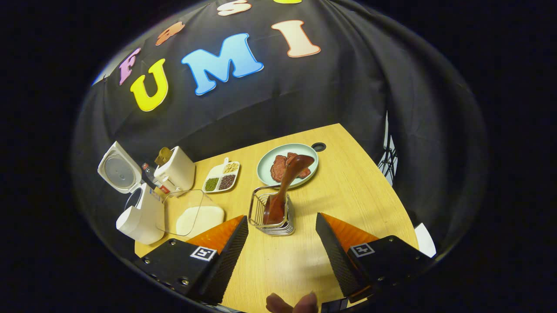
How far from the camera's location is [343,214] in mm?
280

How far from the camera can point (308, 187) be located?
0.38 metres

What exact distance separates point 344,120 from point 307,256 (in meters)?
0.70

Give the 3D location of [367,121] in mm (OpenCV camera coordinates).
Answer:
(490, -239, 631)

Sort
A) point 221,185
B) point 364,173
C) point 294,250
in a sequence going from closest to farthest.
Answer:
point 294,250 → point 364,173 → point 221,185

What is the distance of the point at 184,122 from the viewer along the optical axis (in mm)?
599

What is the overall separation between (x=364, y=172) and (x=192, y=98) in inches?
31.81

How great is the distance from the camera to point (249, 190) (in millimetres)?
431

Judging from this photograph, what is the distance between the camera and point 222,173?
51.8 cm

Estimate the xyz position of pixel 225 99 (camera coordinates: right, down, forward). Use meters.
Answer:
(-0.258, -0.328, 0.581)

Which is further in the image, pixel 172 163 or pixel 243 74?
pixel 243 74

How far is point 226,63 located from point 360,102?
0.70m

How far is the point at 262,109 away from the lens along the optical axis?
0.63m

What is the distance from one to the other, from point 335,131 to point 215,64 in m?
0.66

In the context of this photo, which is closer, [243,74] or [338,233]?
[338,233]

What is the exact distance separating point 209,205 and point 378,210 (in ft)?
1.58

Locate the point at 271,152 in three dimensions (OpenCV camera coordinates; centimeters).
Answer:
(-2.7, -3.0, 51.1)

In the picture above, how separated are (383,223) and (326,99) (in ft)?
2.06

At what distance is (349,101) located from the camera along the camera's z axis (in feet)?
1.94

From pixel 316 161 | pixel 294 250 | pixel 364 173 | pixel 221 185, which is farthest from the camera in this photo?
pixel 221 185

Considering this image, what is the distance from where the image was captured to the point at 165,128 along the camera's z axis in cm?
58.0

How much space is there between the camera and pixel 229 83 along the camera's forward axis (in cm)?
53.6

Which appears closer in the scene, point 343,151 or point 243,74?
point 343,151
